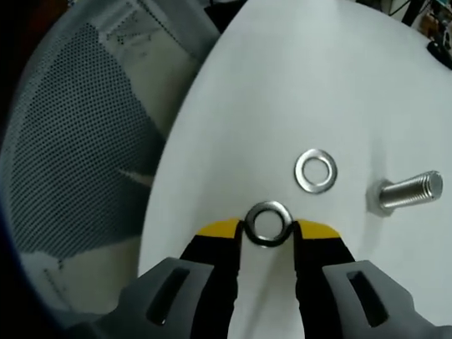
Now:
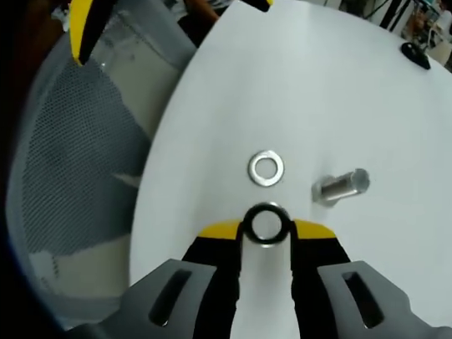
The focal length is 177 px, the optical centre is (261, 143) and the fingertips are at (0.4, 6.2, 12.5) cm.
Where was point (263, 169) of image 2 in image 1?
[313, 172]
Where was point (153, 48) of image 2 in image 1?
[171, 33]
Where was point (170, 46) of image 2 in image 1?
[191, 31]
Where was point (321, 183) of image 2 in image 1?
[378, 188]
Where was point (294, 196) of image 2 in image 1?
[347, 204]
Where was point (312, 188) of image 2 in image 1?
[366, 194]
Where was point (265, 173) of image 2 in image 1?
[315, 177]
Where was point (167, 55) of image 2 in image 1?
[186, 43]
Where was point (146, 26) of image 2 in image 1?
[164, 5]
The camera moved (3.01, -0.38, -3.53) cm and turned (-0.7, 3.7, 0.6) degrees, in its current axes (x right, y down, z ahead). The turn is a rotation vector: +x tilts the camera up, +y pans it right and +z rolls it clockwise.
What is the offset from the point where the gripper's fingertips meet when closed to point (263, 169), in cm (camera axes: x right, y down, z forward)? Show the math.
Match in image 1: (313, 172)
Lens distortion: small
Without the rotation = (313, 172) rotated by (0.7, -3.7, -0.6) degrees = (301, 169)
Shift in x = 301 - 263 = 38 px
Pixels from centre = 301 - 261 = 40 px
Depth = (focal length * move right - pixels from centre * move ahead) / shift = (177 * 3.01 - 40 * (-3.53)) / 38 = (532.77 - (-141.2)) / 38 = 673.97 / 38 = 17.7 cm
Right of the camera = (x - centre x) * depth / focal length = (263 - 261) * 17.7 / 177 = 0.2 cm
Down from the camera = (y - centre y) * depth / focal length = (169 - 143) * 17.7 / 177 = 2.6 cm
From the fingertips = (right, down, depth) - fingertips = (0.2, 2.6, 17.7) - (0.4, 6.2, 12.5) = (-0.2, -3.6, 5.2) cm
Between the fingers? no
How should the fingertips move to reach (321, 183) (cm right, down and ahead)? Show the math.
Match in image 1: (378, 188)
Lens distortion: too large to triangulate
Depth by eye ≈ 16.1 cm
Right of the camera ≈ 5.7 cm
Down from the camera ≈ 3.8 cm
From the fingertips = (right, down, depth) - fingertips = (5.7, 3.8, 16.1) - (0.4, 6.2, 12.5) = (5.3, -2.4, 3.6) cm
Between the fingers? no
